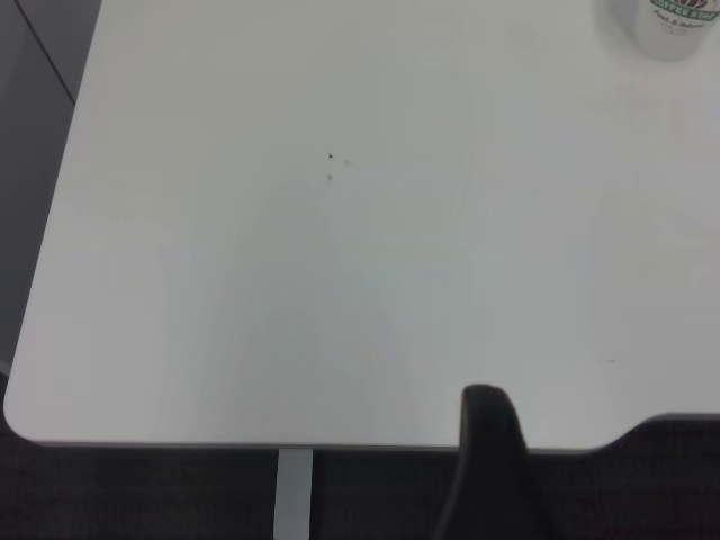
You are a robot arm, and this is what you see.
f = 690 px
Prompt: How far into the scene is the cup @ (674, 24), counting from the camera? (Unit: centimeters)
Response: About 56.6 centimeters.

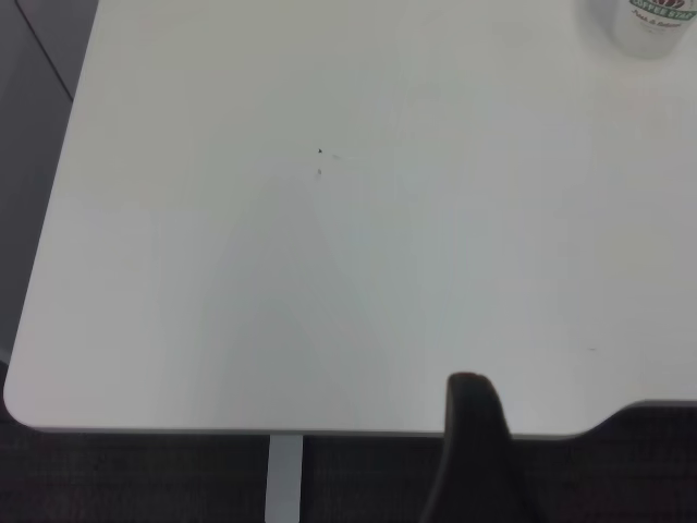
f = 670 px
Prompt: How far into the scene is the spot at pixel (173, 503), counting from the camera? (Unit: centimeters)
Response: About 120.8 centimeters.

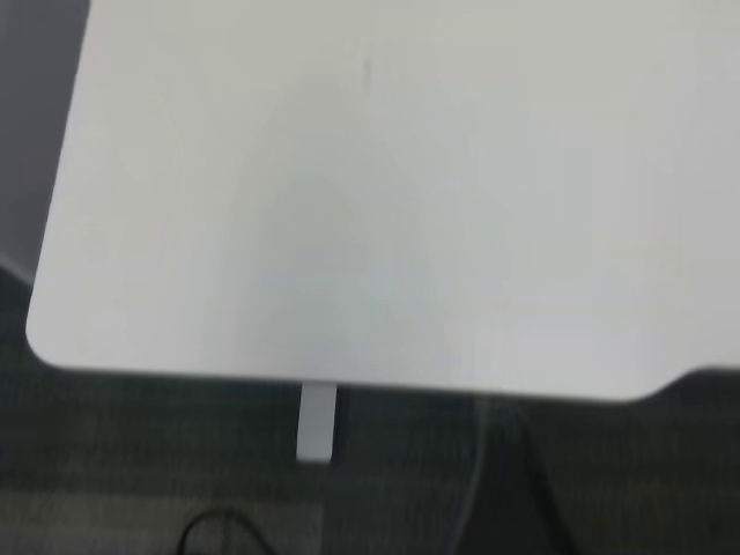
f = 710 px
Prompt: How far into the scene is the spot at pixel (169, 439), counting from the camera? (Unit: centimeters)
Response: About 124.8 centimeters.

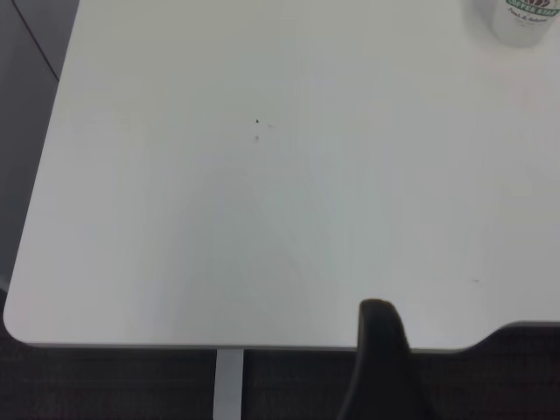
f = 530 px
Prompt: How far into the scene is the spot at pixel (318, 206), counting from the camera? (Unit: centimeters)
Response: About 52.6 centimeters.

